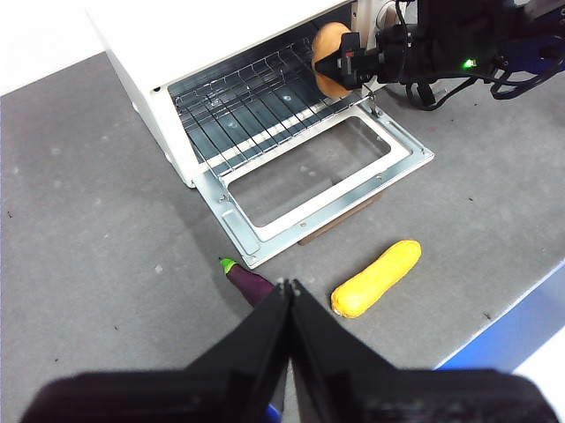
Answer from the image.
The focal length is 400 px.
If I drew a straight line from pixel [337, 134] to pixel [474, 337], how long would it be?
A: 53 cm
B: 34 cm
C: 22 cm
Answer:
B
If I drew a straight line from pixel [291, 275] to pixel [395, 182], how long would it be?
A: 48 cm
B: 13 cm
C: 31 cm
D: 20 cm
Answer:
D
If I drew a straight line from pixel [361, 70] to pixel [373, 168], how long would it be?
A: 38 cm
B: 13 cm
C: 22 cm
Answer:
B
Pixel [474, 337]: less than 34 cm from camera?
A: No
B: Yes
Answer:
A
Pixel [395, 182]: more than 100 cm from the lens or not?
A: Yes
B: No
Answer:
B
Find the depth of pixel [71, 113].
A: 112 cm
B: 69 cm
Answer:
B
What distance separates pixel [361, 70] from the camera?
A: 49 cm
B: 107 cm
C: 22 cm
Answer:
A
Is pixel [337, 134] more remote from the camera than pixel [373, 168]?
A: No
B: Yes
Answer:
B
